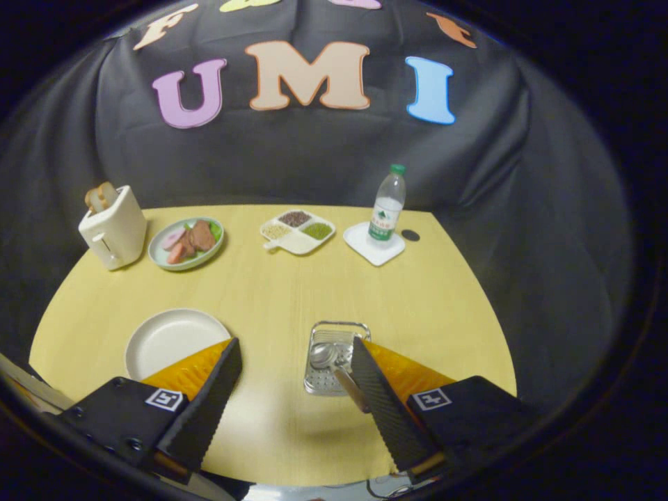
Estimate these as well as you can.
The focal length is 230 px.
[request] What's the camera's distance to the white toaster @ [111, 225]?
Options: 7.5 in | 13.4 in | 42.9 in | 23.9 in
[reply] 13.4 in
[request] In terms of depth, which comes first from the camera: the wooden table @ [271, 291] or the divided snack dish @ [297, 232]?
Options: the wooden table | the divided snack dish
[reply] the wooden table
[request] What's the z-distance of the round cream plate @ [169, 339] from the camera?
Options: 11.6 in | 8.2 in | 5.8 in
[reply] 11.6 in
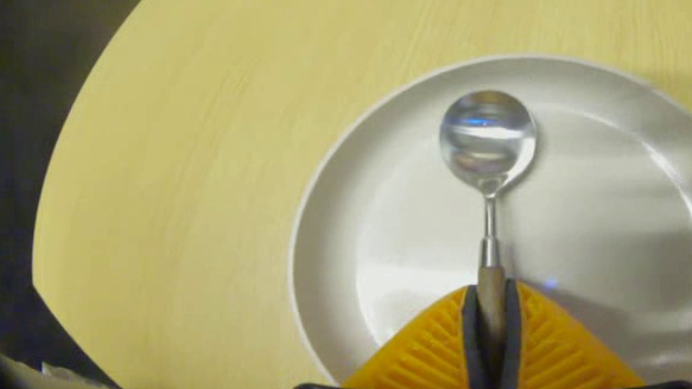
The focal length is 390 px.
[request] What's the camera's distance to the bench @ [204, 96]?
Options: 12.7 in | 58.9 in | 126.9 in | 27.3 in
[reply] 12.7 in
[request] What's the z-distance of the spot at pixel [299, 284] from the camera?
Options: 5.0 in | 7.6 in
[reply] 7.6 in
